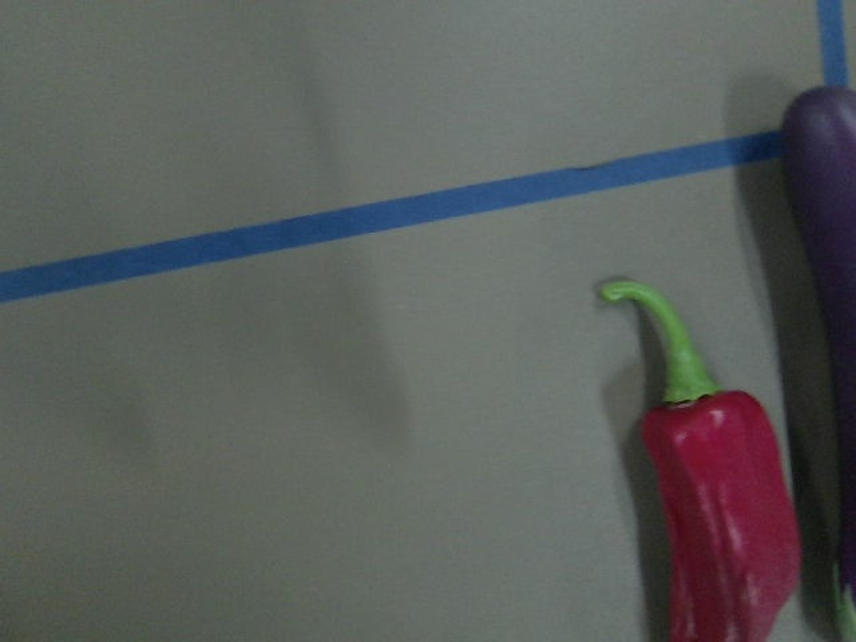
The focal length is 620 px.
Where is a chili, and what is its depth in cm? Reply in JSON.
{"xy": [722, 523], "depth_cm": 21.5}
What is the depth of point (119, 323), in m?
0.21
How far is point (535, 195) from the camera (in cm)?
22.1
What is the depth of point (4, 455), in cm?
21.4
